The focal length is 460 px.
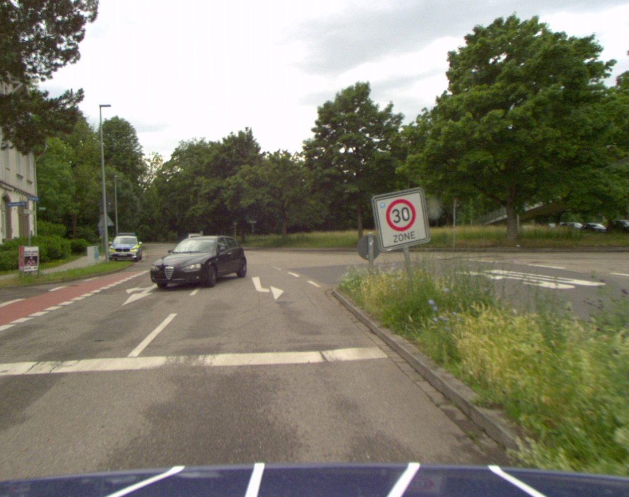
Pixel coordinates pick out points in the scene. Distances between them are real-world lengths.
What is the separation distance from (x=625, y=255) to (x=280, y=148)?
92.7 ft

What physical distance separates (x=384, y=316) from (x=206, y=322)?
316cm

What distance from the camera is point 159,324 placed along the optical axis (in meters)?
8.01

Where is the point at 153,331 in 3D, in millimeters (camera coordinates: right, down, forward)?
(-2758, 1399, 7431)

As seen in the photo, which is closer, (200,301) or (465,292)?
(465,292)

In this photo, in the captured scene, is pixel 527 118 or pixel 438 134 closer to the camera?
pixel 527 118

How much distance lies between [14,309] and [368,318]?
8345mm

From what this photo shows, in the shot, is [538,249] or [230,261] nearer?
[230,261]

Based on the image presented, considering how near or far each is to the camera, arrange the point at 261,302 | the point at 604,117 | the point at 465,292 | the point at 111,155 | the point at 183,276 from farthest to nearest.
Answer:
the point at 111,155 → the point at 604,117 → the point at 183,276 → the point at 261,302 → the point at 465,292

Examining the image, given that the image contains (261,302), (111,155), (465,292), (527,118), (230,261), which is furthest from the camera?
(111,155)

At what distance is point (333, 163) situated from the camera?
3511cm

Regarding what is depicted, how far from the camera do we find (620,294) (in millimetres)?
10892

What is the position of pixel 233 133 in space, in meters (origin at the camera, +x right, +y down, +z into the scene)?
(-10.27, -13.96, 54.22)

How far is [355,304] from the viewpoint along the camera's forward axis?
9.11 m

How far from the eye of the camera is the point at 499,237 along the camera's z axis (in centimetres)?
3399

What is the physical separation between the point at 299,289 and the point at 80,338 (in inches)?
261

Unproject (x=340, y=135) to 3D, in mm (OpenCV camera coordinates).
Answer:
(1684, -8671, 35440)

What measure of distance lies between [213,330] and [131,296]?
5426mm

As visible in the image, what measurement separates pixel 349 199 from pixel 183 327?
25840 millimetres

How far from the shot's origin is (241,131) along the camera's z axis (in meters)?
54.1

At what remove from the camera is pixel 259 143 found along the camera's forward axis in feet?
183

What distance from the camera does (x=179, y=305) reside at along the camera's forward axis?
10.2 m

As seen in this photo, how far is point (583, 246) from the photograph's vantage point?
2790cm
